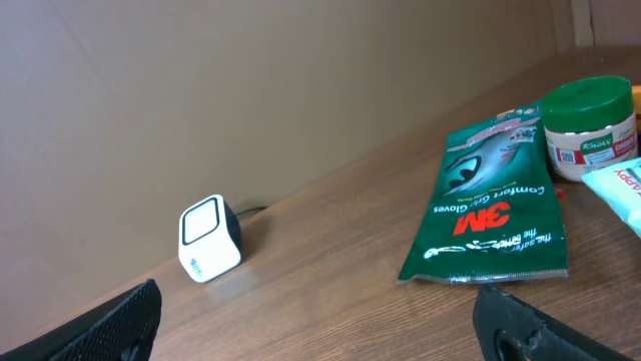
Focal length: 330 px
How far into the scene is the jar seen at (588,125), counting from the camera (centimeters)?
28.7 cm.

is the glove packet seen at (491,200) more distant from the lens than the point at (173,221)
No.

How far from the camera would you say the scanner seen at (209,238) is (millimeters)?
505 mm.

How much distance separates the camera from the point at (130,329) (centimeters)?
8.0 cm.

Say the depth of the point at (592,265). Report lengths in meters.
0.252 m.

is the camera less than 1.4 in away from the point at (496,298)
No.

